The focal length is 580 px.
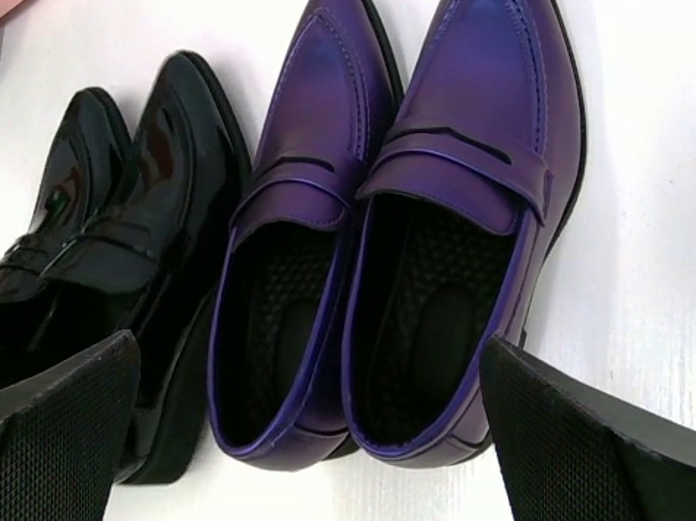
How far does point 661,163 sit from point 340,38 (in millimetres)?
189

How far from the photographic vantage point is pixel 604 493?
0.265ft

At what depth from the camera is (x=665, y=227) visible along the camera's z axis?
0.303m

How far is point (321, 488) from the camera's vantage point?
1.144 feet

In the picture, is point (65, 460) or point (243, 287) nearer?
point (65, 460)

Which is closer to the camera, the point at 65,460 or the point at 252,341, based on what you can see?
the point at 65,460

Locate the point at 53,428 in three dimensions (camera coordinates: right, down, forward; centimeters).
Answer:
(-5.3, 3.0, 9.9)

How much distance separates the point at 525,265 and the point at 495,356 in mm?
138

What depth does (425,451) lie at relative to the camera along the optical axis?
0.237 meters

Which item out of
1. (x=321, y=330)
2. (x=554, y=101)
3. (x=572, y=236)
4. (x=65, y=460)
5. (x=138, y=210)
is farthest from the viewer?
(x=138, y=210)

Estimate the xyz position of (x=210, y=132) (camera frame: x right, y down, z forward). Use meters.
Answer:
(-0.093, -0.086, 0.383)

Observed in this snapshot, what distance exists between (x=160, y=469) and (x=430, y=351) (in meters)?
0.181

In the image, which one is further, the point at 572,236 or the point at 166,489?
the point at 166,489

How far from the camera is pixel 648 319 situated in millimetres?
299

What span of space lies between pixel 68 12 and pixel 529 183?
0.467 m

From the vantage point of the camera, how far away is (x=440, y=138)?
0.270m

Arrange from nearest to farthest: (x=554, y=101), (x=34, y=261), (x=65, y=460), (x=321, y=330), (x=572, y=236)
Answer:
(x=65, y=460) < (x=321, y=330) < (x=554, y=101) < (x=572, y=236) < (x=34, y=261)

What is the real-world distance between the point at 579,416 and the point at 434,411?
190 mm

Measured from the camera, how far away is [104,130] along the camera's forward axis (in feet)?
1.423

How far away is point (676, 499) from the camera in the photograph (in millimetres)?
65

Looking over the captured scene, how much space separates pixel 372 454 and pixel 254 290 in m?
0.134

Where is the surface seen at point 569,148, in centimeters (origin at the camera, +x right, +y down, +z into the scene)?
(11.3, -5.7, 30.1)

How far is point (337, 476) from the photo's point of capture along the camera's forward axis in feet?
1.135
